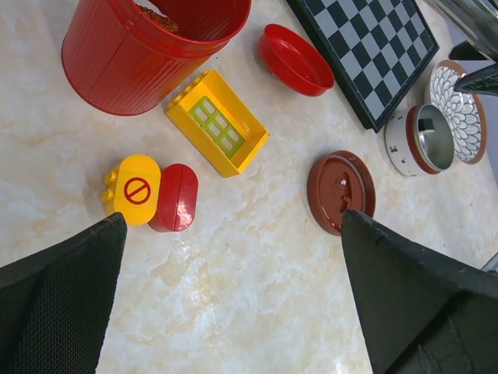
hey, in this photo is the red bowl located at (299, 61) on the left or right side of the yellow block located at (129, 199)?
right
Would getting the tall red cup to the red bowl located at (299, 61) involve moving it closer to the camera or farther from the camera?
farther
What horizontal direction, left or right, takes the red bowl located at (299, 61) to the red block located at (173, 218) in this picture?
left
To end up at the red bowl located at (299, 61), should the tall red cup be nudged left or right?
right
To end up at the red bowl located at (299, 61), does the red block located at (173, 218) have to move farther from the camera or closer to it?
farther
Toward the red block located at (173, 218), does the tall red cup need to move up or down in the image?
down
